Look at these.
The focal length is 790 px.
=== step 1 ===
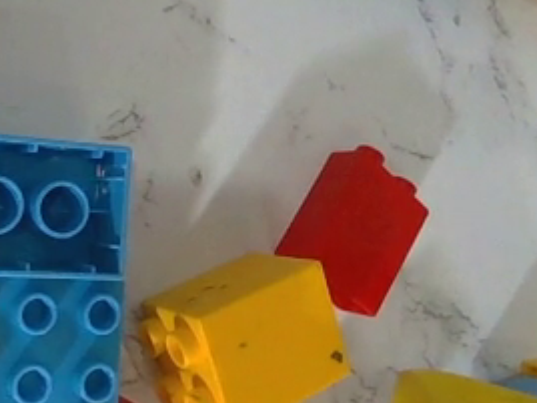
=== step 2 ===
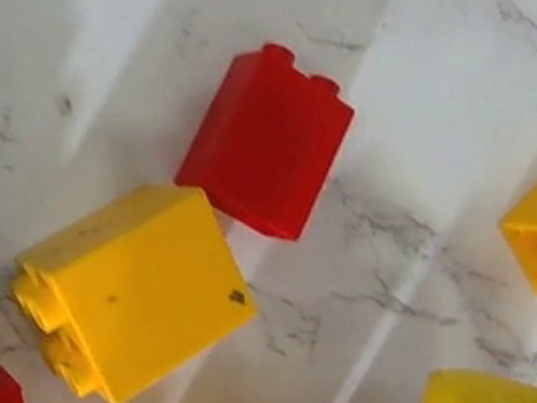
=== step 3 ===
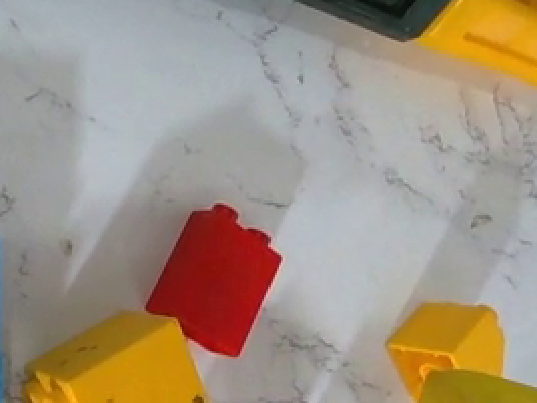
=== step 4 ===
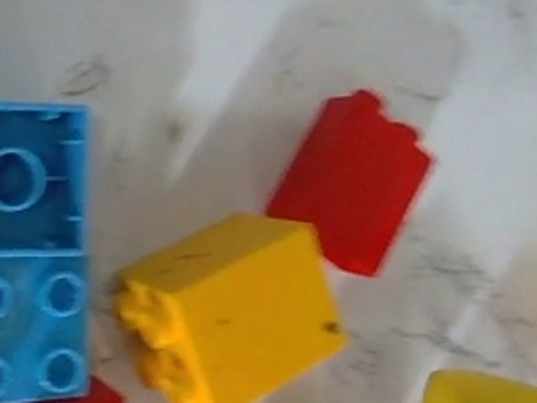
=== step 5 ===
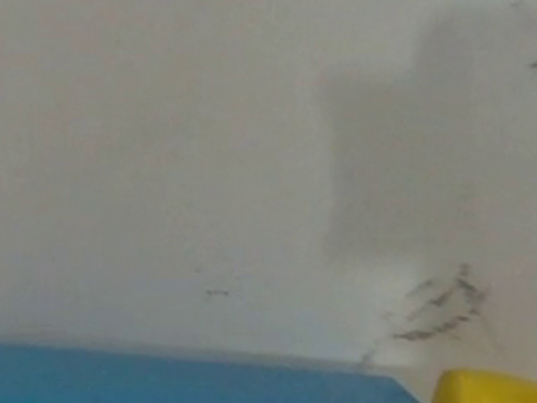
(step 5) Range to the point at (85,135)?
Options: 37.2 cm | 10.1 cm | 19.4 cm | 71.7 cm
10.1 cm
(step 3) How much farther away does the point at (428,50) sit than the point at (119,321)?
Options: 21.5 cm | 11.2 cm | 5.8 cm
11.2 cm
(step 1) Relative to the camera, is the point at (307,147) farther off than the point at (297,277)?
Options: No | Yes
Yes
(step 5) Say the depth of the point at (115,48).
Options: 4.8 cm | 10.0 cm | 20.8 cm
10.0 cm
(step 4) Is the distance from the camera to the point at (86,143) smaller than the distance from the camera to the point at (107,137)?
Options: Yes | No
Yes
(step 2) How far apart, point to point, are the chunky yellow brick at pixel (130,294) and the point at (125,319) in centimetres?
0.5 cm
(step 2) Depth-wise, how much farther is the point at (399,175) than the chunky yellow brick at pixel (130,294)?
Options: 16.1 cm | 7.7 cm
7.7 cm
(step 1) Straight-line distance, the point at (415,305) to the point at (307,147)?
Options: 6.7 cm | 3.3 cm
6.7 cm
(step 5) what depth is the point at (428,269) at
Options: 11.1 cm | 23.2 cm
11.1 cm
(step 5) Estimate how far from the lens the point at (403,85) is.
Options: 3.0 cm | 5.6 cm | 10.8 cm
10.8 cm
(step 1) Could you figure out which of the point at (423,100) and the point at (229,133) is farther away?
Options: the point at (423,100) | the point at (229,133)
the point at (423,100)
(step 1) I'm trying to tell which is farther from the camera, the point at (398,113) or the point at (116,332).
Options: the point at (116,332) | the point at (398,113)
the point at (398,113)
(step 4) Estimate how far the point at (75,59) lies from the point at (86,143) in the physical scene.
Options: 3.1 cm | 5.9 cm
3.1 cm
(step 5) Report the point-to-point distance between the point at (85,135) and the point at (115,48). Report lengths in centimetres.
1.2 cm
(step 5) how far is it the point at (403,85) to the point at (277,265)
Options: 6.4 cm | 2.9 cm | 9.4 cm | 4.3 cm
2.9 cm
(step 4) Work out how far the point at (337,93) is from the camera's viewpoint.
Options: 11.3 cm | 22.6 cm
22.6 cm
